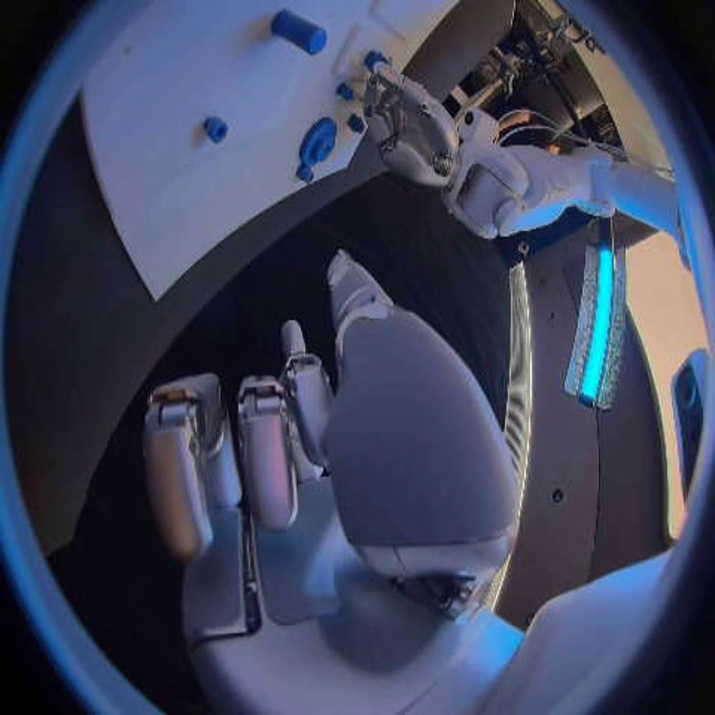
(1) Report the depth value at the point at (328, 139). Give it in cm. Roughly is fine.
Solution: 20 cm
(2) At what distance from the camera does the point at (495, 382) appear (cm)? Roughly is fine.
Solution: 128 cm
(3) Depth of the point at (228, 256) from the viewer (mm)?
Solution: 252 mm
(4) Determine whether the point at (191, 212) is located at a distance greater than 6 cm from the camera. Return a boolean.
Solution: true
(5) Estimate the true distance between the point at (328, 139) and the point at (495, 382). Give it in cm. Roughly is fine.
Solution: 159 cm
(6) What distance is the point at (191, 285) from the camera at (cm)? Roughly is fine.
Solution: 21 cm
